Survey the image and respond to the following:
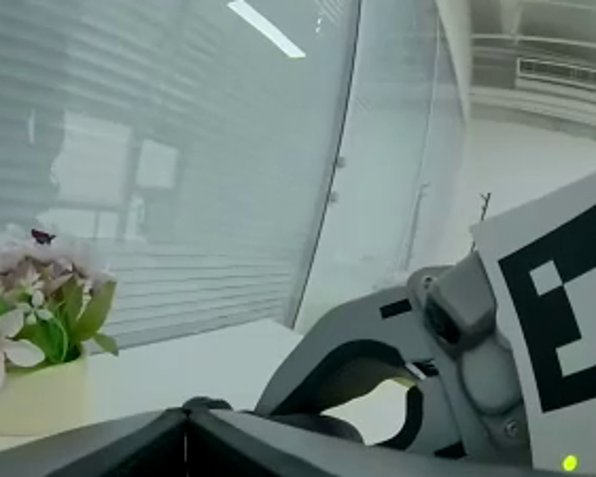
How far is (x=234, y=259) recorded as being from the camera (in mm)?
624

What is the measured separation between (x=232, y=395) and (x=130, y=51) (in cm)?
48.6

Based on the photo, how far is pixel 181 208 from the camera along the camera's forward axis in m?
0.482

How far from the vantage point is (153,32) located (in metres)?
0.370

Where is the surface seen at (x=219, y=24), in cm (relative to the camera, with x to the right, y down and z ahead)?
(-10.4, -35.0, 46.2)

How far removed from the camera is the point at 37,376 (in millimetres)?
200

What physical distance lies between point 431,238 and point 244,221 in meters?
2.078

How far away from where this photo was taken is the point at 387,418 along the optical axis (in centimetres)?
46.2

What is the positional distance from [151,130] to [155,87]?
2.40 inches

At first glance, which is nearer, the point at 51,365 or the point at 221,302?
the point at 51,365

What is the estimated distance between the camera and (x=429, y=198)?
2.047 m

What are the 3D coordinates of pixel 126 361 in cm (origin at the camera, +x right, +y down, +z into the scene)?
(-23.5, 18.0, 39.2)

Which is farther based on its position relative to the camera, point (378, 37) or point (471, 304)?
point (378, 37)

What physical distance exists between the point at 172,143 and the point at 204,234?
17.0cm

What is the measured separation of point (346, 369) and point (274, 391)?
4.0 cm

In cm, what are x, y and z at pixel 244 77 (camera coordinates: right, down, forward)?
(-8.0, -28.6, 53.7)

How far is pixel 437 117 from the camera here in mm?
1899

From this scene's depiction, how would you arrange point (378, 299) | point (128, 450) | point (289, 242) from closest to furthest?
1. point (128, 450)
2. point (378, 299)
3. point (289, 242)

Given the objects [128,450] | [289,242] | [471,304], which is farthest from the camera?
[289,242]

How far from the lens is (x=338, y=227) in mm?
962

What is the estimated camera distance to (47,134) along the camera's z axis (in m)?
0.282

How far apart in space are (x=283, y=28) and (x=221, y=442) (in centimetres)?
70.2

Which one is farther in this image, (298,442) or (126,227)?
(126,227)
